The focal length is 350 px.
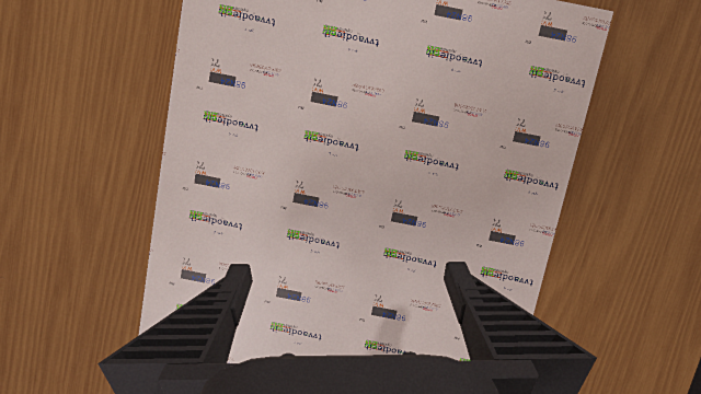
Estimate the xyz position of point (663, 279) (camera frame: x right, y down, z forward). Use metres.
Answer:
(0.167, 0.044, 0.188)

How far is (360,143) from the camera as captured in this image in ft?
0.597

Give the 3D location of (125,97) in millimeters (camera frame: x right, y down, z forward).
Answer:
(-116, -51, 181)

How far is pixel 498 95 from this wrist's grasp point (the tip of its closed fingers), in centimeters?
11.6

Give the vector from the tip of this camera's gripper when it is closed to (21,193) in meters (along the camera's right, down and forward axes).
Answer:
(-0.175, -0.036, 0.030)

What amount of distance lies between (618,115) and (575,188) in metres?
0.042

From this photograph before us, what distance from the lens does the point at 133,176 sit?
18.6 centimetres

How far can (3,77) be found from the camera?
181 millimetres

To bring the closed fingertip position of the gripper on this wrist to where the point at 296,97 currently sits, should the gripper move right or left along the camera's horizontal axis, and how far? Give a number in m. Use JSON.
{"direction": "left", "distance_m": 0.027}

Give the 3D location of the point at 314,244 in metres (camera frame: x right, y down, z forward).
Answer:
(-0.019, 0.025, 0.188)

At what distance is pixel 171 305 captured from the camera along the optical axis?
0.193 metres

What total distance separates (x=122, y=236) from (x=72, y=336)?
65 mm

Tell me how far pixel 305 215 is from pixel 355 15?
0.104m

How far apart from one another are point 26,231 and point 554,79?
0.946 feet

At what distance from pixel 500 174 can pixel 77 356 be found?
253mm

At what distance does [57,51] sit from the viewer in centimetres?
17.9

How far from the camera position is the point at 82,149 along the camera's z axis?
0.606ft

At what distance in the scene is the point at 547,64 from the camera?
176 mm

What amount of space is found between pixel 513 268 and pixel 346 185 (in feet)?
0.326

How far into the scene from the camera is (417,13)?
6.86 inches

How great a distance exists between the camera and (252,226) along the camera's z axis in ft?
0.615
